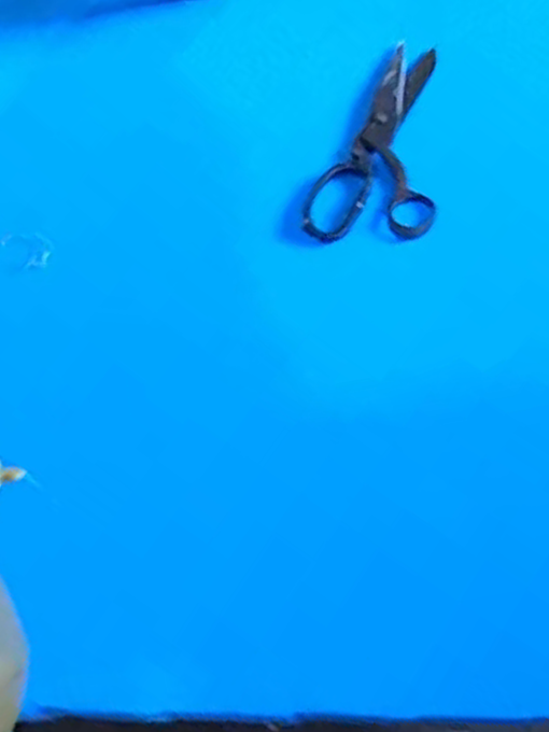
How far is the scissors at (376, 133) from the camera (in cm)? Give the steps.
Edges: (400, 45), (400, 241)
Physical size parallel to the image plane ~ 12.4 cm
Size in the image = 241 - 45 = 196 px
Focal length ~ 860 px
Distance from the camera = focal length * physical size / size in the image = 860 * 12.4 / 196 = 54.4 cm
